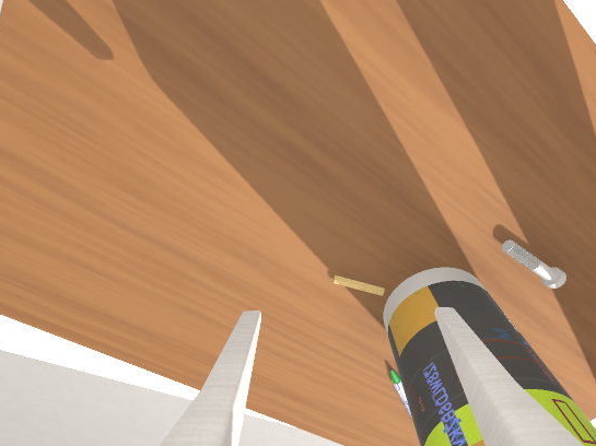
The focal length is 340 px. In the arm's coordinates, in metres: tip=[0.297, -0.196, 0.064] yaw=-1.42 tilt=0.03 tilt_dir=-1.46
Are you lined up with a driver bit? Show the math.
Driver bit: at (358, 285)
Where the gripper would land: (333, 223)
Offset right in the image ≈ 0.015 m
Offset up in the image ≈ -0.040 m
Image right, in the arm's axes = (cos(yaw), sin(yaw)) = (cos(-1.42), sin(-1.42)) = (0.150, -0.989)
Image up, in the arm's axes = (-sin(yaw), cos(yaw)) = (0.989, 0.150)
Move = offset right × image right + offset up × image up = 0.015 × (0.150, -0.989) + (-0.040) × (0.989, 0.150) = (-0.037, -0.021) m
Target = tip + move = (0.297, -0.196) + (-0.037, -0.021) = (0.260, -0.217) m
Length of the move = √((-0.037)² + (-0.021)²) = 0.043 m
Lined up (within 0.02 m)? 0.043 ≥ 0.02, so no
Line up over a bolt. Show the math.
Bolt: at (547, 273)
Where the gripper would land: (333, 223)
Offset right in the image ≈ 0.129 m
Offset up in the image ≈ -0.031 m
Image right, in the arm's axes = (cos(yaw), sin(yaw)) = (cos(-1.42), sin(-1.42)) = (0.150, -0.989)
Image up, in the arm's axes = (-sin(yaw), cos(yaw)) = (0.989, 0.150)
Move = offset right × image right + offset up × image up = 0.129 × (0.150, -0.989) + (-0.031) × (0.989, 0.150) = (-0.011, -0.132) m
Target = tip + move = (0.297, -0.196) + (-0.011, -0.132) = (0.286, -0.328) m
Length of the move = √((-0.011)² + (-0.132)²) = 0.132 m
Lined up before the move (within 0.02 m)? 0.132 ≥ 0.02, so no
